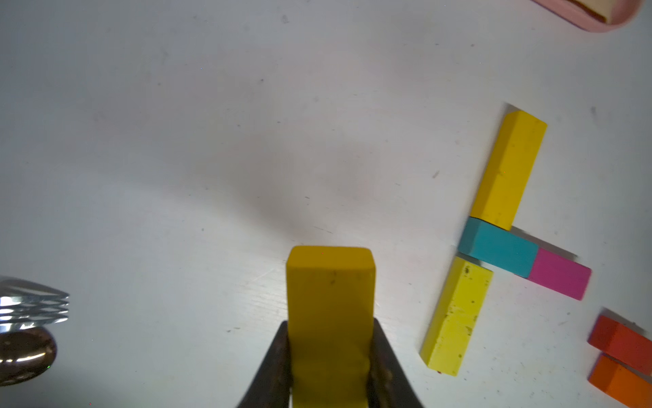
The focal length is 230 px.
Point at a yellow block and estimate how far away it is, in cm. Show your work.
Pixel: (331, 274)
Endpoints: (288, 327), (373, 327)
Apparent span = 373 - 288 = 85 px
Actual span ~ 2.9 cm
Depth = focal length * actual span / apparent span = 230 * 2.9 / 85 = 7.8 cm
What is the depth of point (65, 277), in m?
0.17
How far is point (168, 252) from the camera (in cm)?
17.2
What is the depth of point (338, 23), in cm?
17.9
